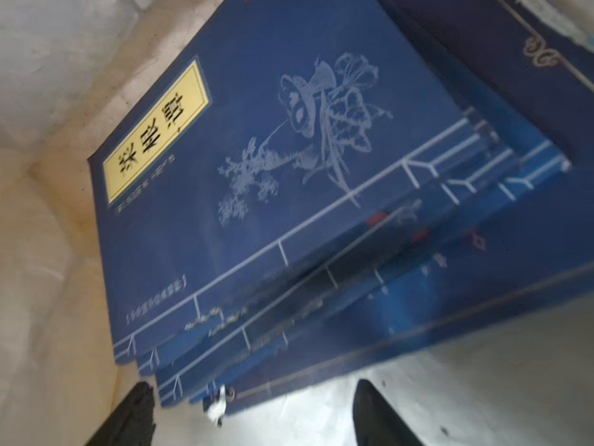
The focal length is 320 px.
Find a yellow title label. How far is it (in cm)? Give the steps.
Pixel: (184, 101)
Opposite edges: (106, 188), (202, 80)
Span in pixels = √((202 − 106)² + (188 − 80)²) = 144 px
Physical span ≈ 8.5 cm
Depth = focal length × physical span / span in pixels = 320 × 8.5 / 144 = 18.9 cm
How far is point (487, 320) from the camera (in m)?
0.118
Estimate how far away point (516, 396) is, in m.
0.113
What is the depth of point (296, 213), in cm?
12.3
